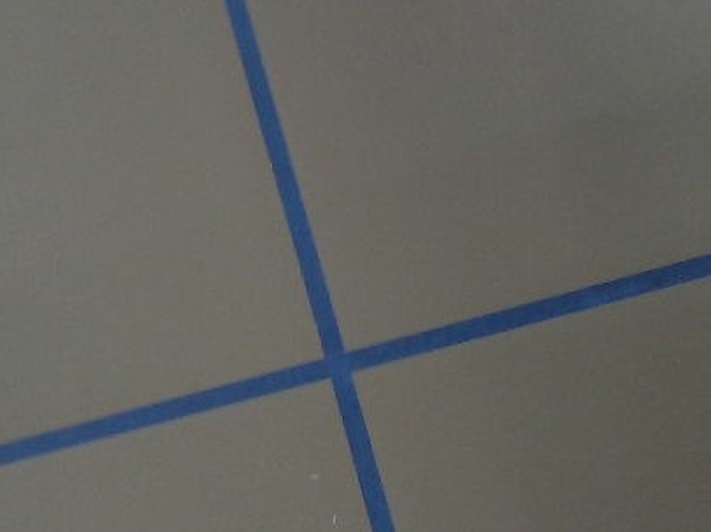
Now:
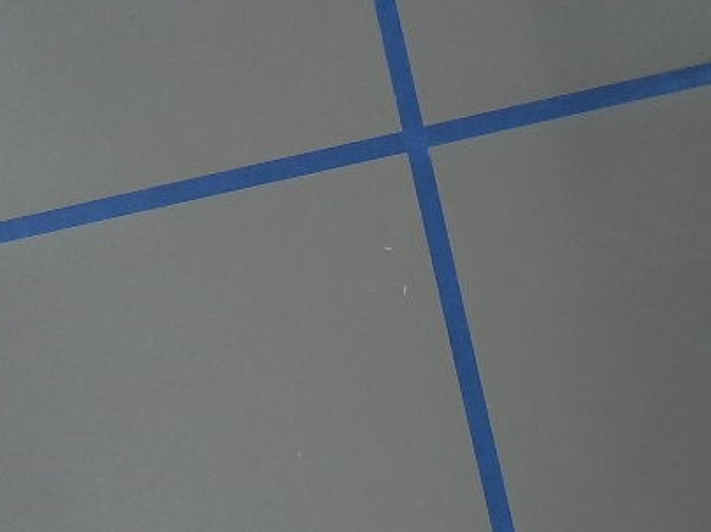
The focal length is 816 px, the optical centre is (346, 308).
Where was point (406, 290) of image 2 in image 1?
[336, 520]
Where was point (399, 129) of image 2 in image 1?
[321, 355]
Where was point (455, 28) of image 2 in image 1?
[373, 253]
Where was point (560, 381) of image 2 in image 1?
out of view
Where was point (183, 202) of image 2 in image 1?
[110, 436]
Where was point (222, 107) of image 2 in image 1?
[146, 341]
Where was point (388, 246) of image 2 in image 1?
[316, 474]
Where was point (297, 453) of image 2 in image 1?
out of view
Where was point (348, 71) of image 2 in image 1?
[269, 299]
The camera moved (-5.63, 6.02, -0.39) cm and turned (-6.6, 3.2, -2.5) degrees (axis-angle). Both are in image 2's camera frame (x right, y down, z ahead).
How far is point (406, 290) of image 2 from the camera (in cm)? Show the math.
Same point in image 1: (336, 520)
Lens distortion: small
Corrected for the turn = (336, 520) rotated by (6.6, -3.2, 2.5) degrees = (284, 421)
Parallax in y = 421 - 290 = 131 px
Pixels from centre = 421 - 308 = 113 px
Depth = (focal length * move down - pixels from centre * move ahead) / parallax = (816 * 6.02 - 113 * (-0.39)) / 131 = (4912.32 - (-44.07)) / 131 = 4956.39 / 131 = 37.8 cm
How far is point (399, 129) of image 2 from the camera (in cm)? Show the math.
Same point in image 1: (321, 355)
Lens distortion: small
Corrected for the turn = (321, 355) rotated by (6.6, -3.2, 2.5) degrees = (275, 259)
Parallax in y = 259 - 129 = 130 px
Pixels from centre = 259 - 308 = -49 px
Depth = (focal length * move down - pixels from centre * move ahead) / parallax = (816 * 6.02 - (-49) * (-0.39)) / 130 = (4912.32 - 19.11) / 130 = 4893.21 / 130 = 37.6 cm
